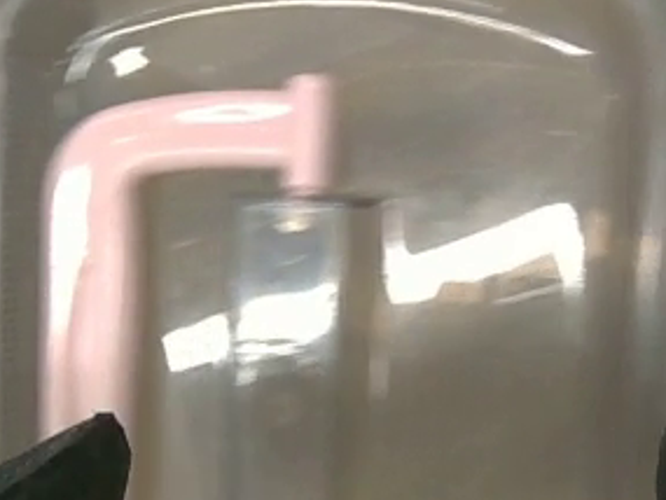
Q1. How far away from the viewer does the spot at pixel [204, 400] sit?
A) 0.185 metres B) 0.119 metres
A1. A) 0.185 metres

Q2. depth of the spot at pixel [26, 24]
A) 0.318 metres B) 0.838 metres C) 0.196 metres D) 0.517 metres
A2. C) 0.196 metres

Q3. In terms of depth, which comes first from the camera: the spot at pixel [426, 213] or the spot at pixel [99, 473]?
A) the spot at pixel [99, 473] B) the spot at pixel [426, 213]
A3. A) the spot at pixel [99, 473]

